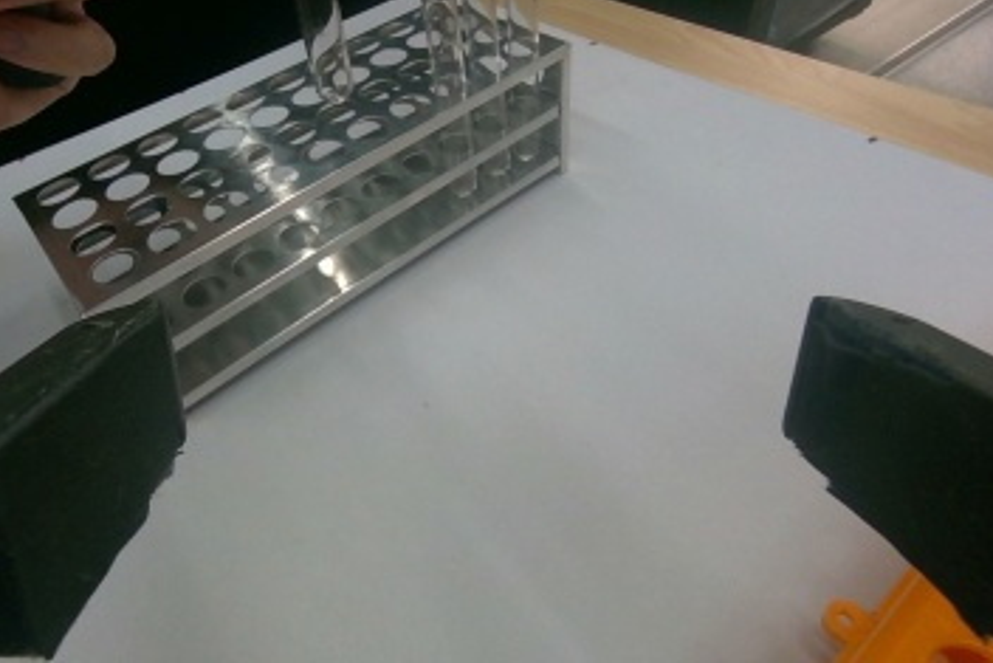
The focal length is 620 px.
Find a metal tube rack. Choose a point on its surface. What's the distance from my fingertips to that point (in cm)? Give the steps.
Where the fingertips would meet: pixel (487, 360), depth: about 11.2 cm
Metal tube rack: pixel (258, 210), depth: about 23.8 cm
Forward = object depth - fingertip depth = 23.8 - 11.2 = 12.6 cm
Right of the fingertips: about -7.9 cm
Down from the fingertips: about -5.1 cm
Distance = sqrt(forward^2 + right^2 + down^2) = sqrt(12.6^2 + (-7.9)^2 + (-5.1)^2) = 15.7 cm
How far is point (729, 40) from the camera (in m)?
0.463
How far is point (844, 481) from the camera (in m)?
0.076
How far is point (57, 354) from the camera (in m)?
0.070
